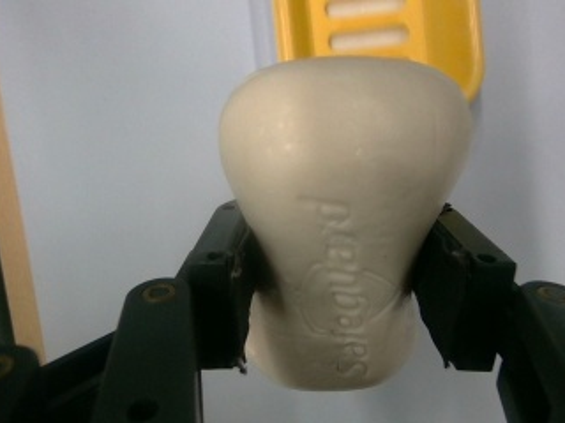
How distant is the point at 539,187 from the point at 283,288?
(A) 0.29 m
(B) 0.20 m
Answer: (B) 0.20 m
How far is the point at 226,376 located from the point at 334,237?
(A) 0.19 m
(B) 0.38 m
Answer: (A) 0.19 m
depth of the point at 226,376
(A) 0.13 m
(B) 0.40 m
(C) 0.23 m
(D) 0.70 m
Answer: (C) 0.23 m
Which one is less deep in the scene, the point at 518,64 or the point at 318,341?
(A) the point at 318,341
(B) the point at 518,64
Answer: (A) the point at 318,341
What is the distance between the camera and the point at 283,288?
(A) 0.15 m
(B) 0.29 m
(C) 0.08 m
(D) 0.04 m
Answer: (C) 0.08 m
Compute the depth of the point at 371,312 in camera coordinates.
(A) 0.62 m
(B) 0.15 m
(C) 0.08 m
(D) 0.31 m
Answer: (C) 0.08 m
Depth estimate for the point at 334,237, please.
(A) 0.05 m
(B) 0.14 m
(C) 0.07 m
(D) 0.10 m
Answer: (C) 0.07 m
